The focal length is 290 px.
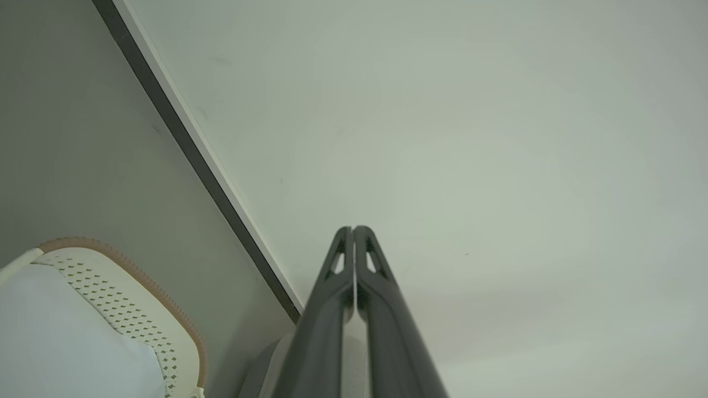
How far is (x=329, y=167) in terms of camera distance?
2.221 feet

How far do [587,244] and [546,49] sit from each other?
1.641ft

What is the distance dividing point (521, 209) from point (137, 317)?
788mm

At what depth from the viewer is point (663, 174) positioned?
0.61 m

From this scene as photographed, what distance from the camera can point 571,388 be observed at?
1067 millimetres

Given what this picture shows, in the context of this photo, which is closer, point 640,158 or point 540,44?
point 540,44

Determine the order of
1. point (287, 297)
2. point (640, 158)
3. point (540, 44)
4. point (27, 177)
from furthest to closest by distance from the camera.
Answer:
point (287, 297)
point (640, 158)
point (540, 44)
point (27, 177)

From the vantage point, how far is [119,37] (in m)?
0.56

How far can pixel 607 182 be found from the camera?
2.097 feet

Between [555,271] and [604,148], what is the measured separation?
0.35m

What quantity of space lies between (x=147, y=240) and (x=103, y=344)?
213 millimetres

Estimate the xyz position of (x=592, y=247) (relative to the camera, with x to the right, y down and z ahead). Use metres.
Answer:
(0.608, 0.123, 0.729)

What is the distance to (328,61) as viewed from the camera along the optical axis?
564 millimetres

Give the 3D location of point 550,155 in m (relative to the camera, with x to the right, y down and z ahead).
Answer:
(0.419, -0.092, 0.622)

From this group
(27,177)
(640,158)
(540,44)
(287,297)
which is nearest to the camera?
(27,177)

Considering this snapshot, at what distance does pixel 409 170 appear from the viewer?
2.187ft

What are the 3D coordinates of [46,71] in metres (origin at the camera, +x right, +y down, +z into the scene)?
(-0.493, -0.207, 0.436)

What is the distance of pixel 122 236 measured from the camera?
50.1 centimetres

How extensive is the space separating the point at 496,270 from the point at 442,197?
28.7cm

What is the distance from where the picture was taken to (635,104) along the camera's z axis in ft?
1.81

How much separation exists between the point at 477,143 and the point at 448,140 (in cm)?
6.0

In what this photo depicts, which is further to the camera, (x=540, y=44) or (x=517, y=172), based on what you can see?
(x=517, y=172)

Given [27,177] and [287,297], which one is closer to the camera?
[27,177]
